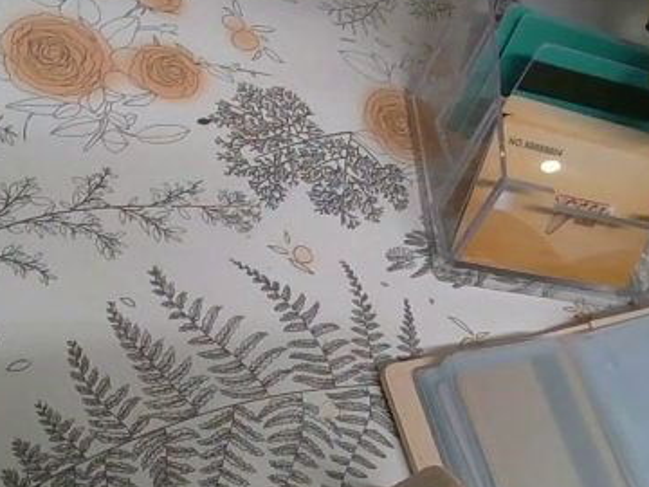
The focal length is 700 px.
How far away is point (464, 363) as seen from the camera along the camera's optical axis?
25.0 centimetres

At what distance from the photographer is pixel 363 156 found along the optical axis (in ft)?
0.968

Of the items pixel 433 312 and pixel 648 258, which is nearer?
pixel 433 312

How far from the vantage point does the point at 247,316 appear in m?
0.236

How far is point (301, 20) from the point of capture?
32.0 cm

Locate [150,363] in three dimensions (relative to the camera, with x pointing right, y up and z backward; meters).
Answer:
(-0.054, -0.037, -0.213)

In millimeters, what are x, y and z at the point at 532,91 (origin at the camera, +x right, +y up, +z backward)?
(81, 59, -284)

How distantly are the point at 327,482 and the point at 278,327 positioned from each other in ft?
0.175

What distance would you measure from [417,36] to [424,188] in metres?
0.091

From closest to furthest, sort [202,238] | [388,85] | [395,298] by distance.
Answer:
1. [202,238]
2. [395,298]
3. [388,85]

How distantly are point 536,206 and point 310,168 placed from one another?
89 mm

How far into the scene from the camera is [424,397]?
0.241m

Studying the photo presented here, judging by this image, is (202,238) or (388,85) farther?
(388,85)

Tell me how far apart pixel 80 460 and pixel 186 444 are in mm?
31

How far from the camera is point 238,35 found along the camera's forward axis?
0.299 m

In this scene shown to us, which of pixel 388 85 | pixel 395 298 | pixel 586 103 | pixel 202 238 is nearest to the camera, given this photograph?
pixel 202 238

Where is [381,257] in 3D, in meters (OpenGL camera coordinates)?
(0.021, -0.005, -0.273)

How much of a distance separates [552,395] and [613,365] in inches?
1.34

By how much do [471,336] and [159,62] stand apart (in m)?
0.161

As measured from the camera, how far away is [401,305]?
26.5cm

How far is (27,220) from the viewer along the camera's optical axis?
218 mm

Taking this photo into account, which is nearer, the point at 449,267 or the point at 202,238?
the point at 202,238

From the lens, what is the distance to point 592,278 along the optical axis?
302mm
